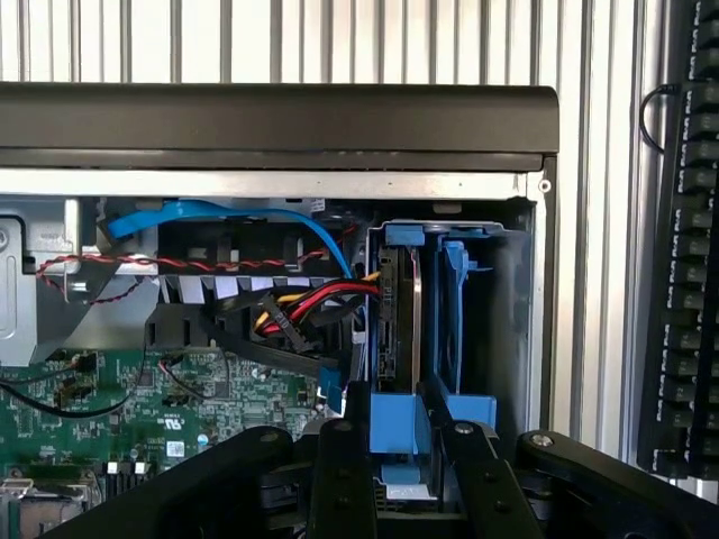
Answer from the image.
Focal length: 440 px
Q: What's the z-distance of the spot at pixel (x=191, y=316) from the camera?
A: about 25.7 cm
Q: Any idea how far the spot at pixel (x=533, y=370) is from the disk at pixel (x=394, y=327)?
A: about 6.0 cm
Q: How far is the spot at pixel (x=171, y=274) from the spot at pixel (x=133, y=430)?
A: about 17.2 cm
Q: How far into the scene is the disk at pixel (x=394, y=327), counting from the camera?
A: about 19.9 cm
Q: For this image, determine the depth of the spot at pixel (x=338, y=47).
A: about 34.6 cm
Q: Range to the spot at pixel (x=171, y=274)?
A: about 24.0 cm
